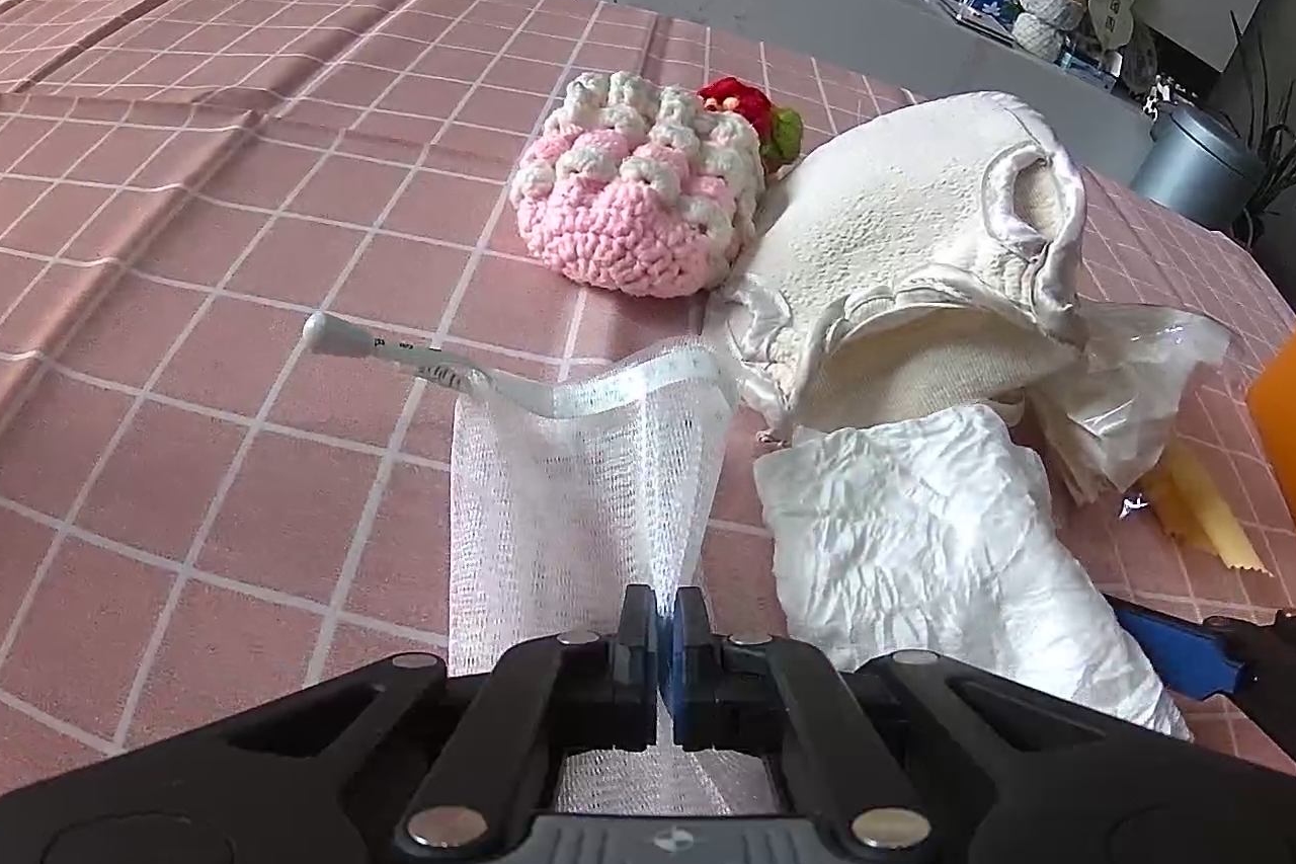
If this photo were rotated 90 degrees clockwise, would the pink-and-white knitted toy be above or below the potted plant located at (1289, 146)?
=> Above
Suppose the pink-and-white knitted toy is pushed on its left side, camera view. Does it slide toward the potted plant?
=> Yes
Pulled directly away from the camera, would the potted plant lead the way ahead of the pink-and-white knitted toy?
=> Yes
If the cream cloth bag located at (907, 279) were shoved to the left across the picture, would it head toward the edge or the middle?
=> The middle
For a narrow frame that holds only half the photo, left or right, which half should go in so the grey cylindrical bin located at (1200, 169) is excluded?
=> Left
